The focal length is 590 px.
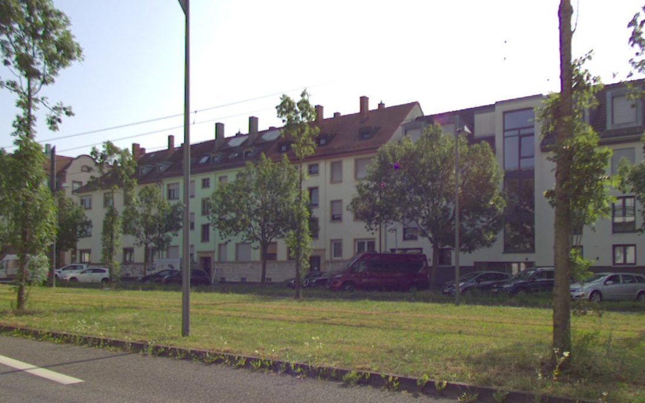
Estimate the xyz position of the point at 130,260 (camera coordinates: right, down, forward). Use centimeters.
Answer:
(-2098, 626, 6388)

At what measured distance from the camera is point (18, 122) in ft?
48.2

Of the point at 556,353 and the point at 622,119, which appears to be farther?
the point at 622,119

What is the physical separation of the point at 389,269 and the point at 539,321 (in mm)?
20109

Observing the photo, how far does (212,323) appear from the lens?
12416mm

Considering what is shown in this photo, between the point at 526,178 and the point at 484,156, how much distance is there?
9910 millimetres

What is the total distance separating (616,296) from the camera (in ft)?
86.0

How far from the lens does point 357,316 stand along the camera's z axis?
1493 cm

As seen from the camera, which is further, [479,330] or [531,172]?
[531,172]

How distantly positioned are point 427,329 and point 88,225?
168 ft

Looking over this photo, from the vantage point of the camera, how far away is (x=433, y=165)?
30923 millimetres

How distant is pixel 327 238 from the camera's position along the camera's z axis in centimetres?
4813

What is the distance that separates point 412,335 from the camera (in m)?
10.5

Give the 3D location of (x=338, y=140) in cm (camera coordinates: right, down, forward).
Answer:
(134, -501, 5068)

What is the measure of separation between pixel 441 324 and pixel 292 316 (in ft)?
13.2

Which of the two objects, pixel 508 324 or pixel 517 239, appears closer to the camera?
pixel 508 324

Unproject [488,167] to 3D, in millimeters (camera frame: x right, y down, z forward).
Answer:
(8435, -1661, 30559)

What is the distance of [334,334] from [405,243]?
3383 cm

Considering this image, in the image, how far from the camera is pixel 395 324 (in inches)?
509

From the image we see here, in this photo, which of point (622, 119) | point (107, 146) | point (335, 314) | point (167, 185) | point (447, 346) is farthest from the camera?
point (167, 185)

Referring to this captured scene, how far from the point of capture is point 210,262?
55.8 m

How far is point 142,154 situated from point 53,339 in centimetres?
6546

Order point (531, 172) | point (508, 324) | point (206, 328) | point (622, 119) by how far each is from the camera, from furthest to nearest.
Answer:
1. point (531, 172)
2. point (622, 119)
3. point (508, 324)
4. point (206, 328)
